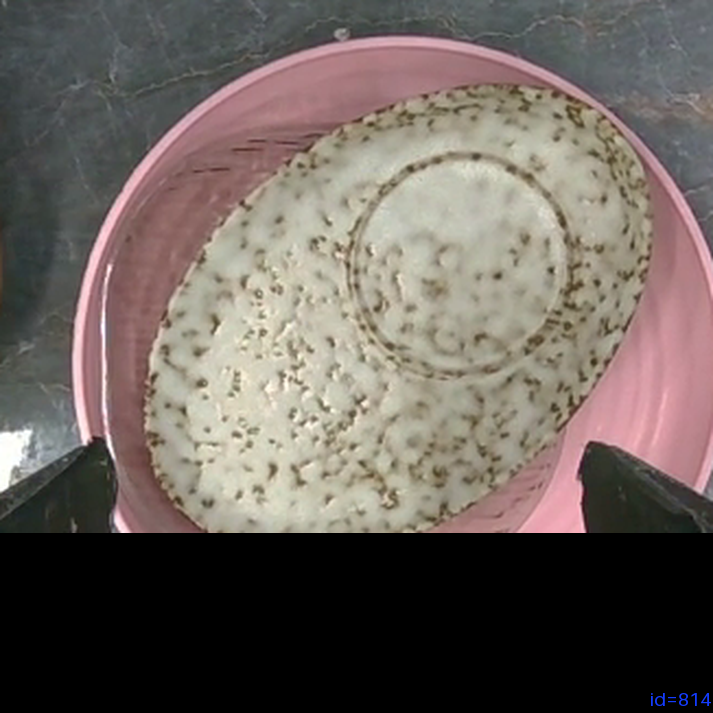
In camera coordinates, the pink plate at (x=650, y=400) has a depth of 0.28 metres.
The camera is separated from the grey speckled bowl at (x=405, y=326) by 0.26 metres.
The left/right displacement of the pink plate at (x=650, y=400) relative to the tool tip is 0.10 metres to the right.
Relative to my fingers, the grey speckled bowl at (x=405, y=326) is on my right.
